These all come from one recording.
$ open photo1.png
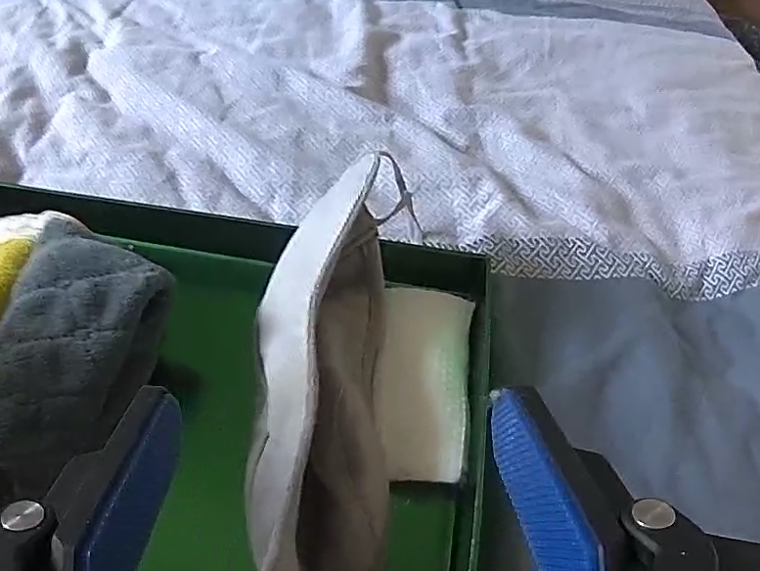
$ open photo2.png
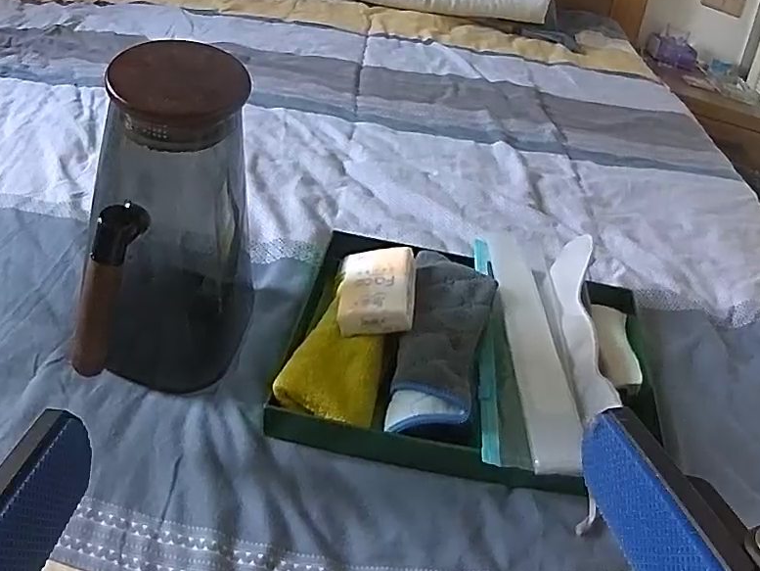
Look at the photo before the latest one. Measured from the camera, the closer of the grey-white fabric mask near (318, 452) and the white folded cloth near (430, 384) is the grey-white fabric mask.
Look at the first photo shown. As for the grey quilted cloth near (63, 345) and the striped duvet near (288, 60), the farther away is the striped duvet.
